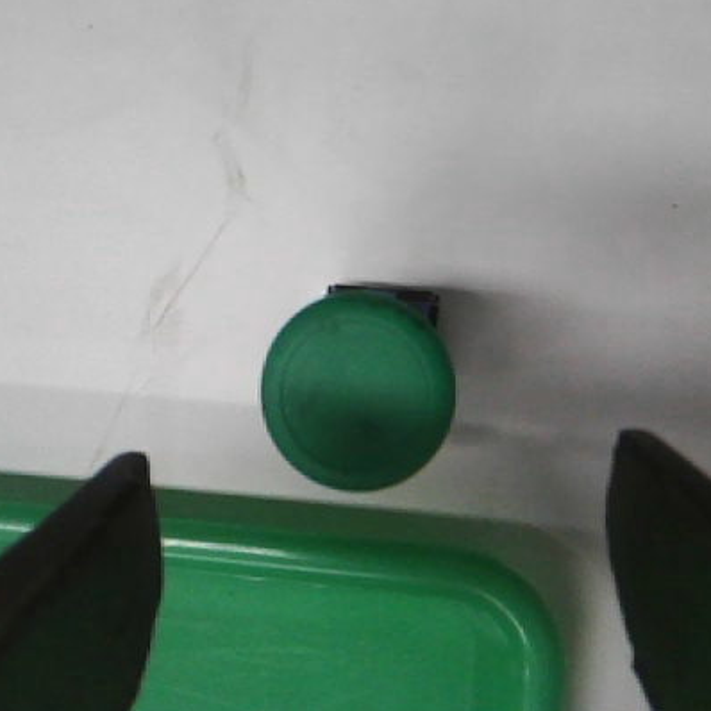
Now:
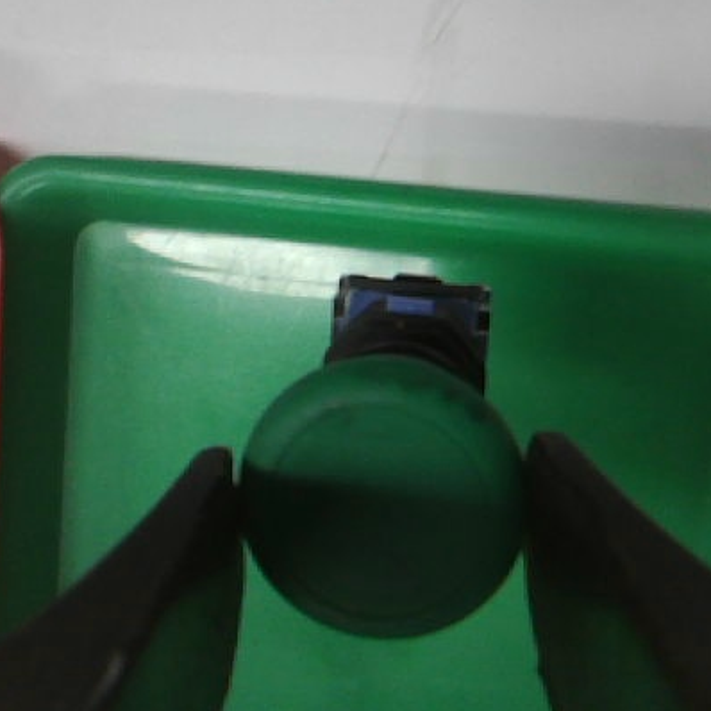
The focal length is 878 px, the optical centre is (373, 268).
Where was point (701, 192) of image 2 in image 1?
[439, 489]
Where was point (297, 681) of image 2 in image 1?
out of view
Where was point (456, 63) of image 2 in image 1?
[178, 348]
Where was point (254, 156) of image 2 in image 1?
out of view
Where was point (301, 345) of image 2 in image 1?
hidden
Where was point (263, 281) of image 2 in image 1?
out of view
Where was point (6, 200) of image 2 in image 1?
out of view
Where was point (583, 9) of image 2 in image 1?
[309, 295]
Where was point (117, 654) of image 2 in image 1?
on the gripper
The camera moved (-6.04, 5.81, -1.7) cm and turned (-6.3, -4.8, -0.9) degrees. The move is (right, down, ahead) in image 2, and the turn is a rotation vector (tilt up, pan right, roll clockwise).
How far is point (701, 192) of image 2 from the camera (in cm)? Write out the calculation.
In image 1: (439, 489)
Lens distortion: small
Corrected for the turn = (439, 489) rotated by (6.3, 4.8, 0.9) degrees = (509, 392)
Parallax in y = 392 - 192 = 200 px
Pixels from centre = 392 - 268 = 124 px
Depth = (focal length * move down - pixels from centre * move ahead) / parallax = (878 * 5.81 - 124 * (-1.7)) / 200 = (5101.18 - (-210.8)) / 200 = 5311.98 / 200 = 26.6 cm
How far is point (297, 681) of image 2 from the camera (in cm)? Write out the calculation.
In image 1: out of view, so can't triangulate
Estimated depth: about 30.0 cm
